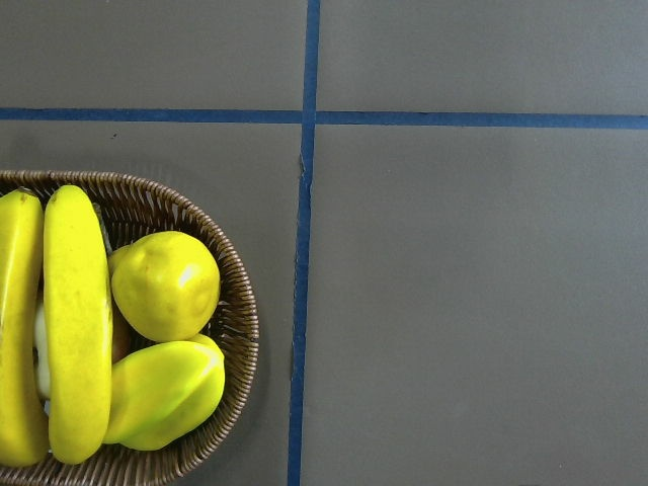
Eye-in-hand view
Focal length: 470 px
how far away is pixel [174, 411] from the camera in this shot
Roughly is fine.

around 30 centimeters

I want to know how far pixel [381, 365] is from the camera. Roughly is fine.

around 36 centimeters

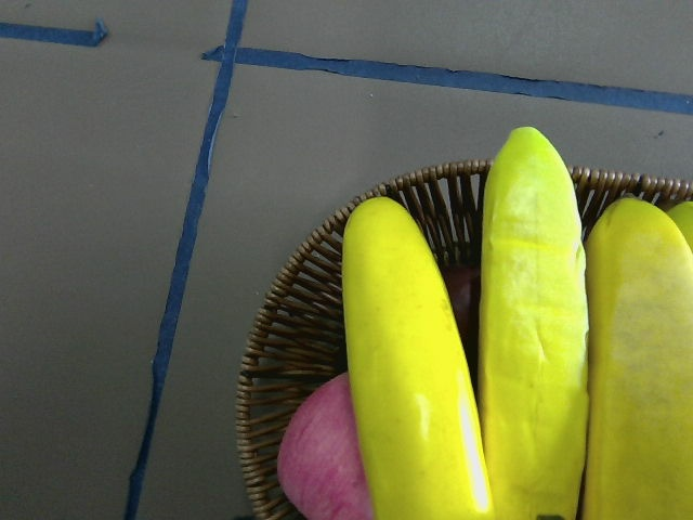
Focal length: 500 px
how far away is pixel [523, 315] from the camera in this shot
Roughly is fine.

around 17 centimeters

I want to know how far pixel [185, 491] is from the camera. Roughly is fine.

around 29 centimeters

